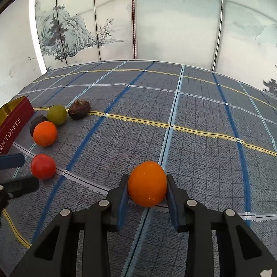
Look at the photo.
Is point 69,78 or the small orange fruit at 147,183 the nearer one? That's the small orange fruit at 147,183.
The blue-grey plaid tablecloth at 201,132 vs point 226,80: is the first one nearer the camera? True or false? True
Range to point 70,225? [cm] 5.6 cm from the camera.
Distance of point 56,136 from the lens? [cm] Approximately 16.8 cm.
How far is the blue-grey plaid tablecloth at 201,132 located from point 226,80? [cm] About 30.5 cm, straight-line.
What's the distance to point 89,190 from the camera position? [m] Close to 0.121 m.
